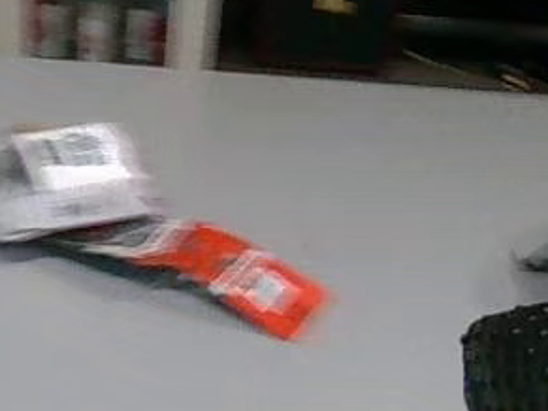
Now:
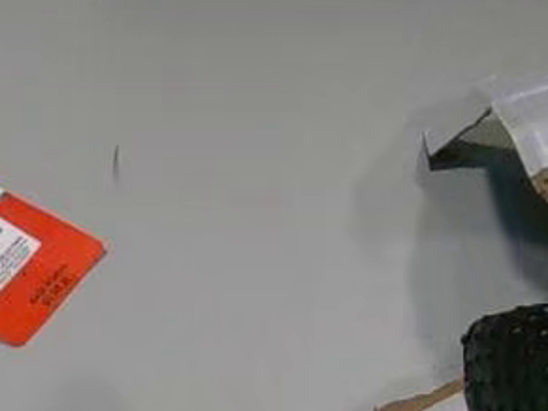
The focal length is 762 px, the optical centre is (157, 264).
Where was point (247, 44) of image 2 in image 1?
[378, 174]
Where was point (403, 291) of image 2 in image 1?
hidden
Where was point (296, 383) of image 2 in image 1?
hidden
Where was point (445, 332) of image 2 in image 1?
out of view
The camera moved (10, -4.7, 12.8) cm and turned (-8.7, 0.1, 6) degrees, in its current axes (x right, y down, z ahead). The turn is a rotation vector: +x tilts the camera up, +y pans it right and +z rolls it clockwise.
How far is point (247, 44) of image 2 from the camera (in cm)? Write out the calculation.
Match in image 1: (378, 174)
Lens distortion: small
Corrected for the turn = (378, 174) rotated by (8.7, -0.1, -6) degrees = (367, 30)
Parallax in x = 367 - 247 = 120 px
Pixels from centre = 367 - 157 = 210 px
Depth = (focal length · move right - pixels from centre · move ahead) / parallax = (762 · 10 - 210 · 12.8) / 120 = (7620 - 2688) / 120 = 4932 / 120 = 41.1 cm
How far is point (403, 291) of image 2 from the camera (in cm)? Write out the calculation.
Match in image 1: hidden, so can't triangulate
Depth by eye ≈ 23.8 cm
